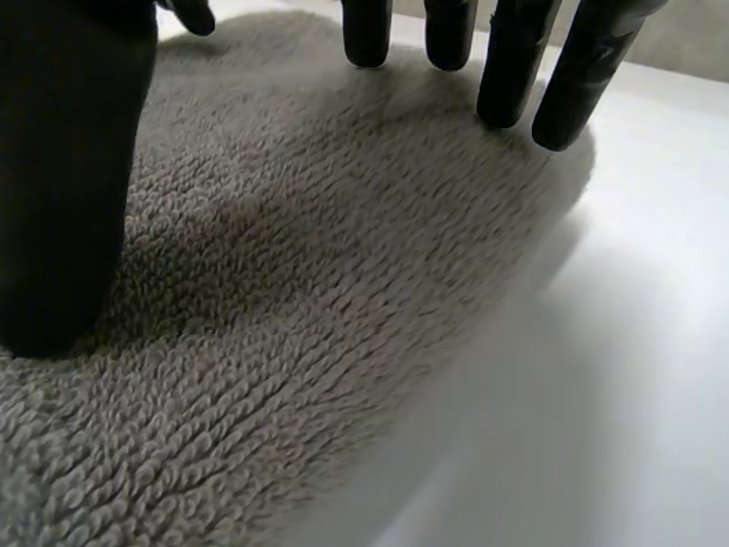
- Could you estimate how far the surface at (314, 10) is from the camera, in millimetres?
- ~748mm
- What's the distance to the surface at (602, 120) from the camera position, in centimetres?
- ~41.7cm
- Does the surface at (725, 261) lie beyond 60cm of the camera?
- Nope
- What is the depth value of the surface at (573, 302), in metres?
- ~0.218m
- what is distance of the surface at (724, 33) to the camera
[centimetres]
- ~54.2cm
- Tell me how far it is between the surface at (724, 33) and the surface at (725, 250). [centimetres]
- ~39.7cm
